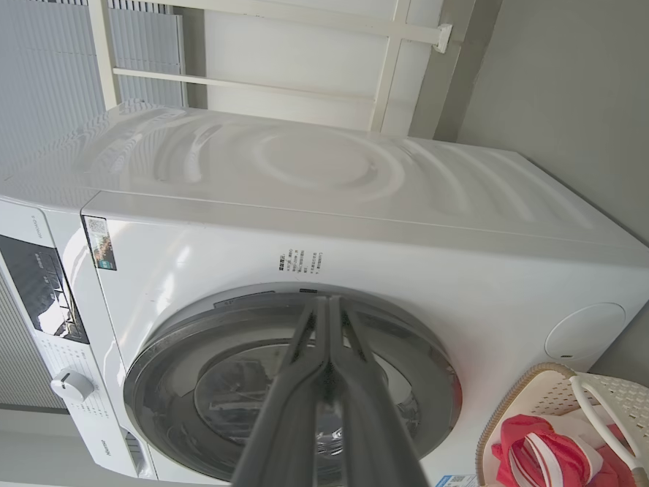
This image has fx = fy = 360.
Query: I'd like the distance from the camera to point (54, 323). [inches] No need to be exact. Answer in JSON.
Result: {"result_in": 17}
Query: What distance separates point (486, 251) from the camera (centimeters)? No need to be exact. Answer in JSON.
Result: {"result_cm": 39}
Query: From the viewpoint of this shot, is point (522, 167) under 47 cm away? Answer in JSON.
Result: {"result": false}
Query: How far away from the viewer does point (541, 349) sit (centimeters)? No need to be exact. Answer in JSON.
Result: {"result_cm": 47}
